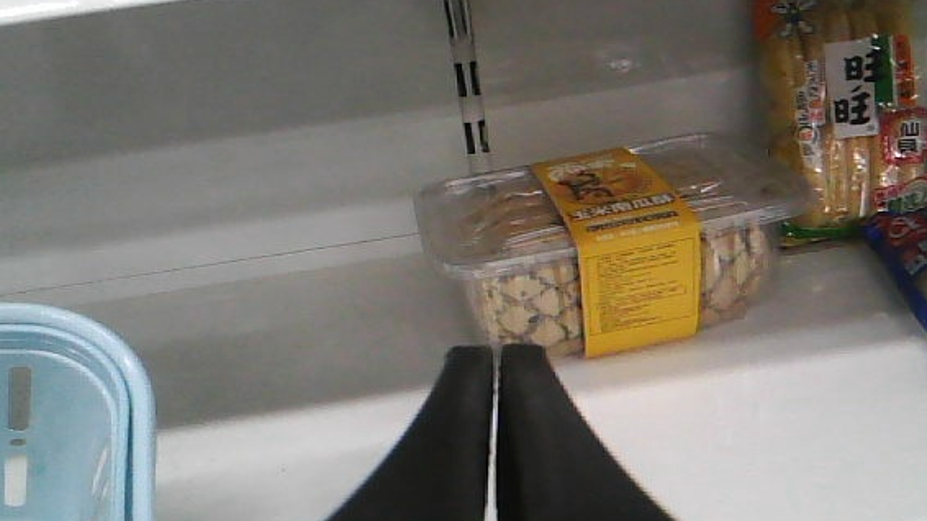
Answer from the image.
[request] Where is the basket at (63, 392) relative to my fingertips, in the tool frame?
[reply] 17.1 cm left / 11.6 cm down / 17.7 cm forward.
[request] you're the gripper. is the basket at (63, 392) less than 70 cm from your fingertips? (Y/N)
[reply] Y.
